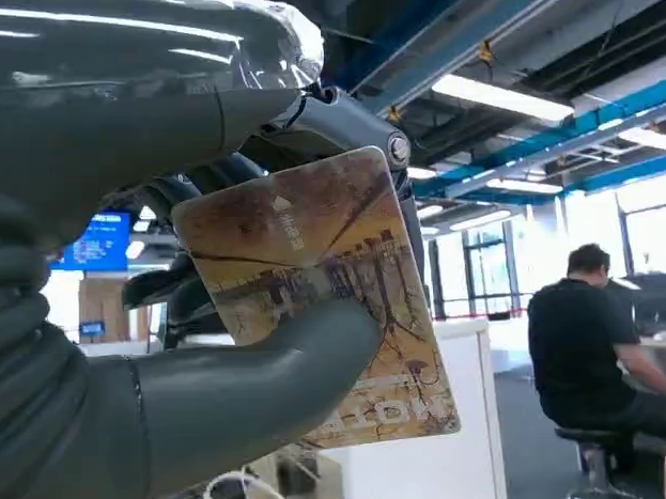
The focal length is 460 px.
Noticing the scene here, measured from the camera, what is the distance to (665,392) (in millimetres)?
1615

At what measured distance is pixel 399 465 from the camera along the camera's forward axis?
0.452 m

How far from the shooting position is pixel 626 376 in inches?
65.61

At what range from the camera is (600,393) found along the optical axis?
1.649m

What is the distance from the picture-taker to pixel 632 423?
1.600m

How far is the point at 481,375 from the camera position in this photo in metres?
0.514

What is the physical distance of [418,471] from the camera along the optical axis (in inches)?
18.09

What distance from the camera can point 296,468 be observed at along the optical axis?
0.685 meters
